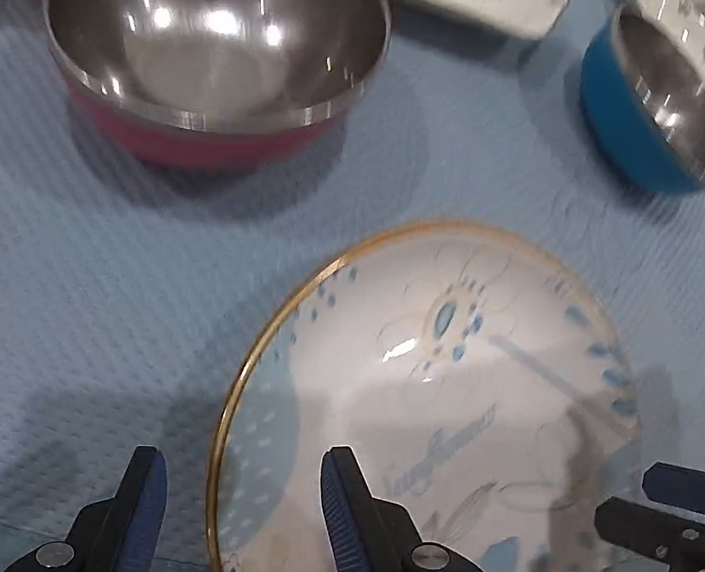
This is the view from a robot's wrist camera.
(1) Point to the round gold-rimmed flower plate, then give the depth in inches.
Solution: 442,408, 7.1 in
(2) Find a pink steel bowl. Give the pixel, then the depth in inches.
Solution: 217,33, 7.4 in
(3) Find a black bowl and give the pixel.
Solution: Not in frame.
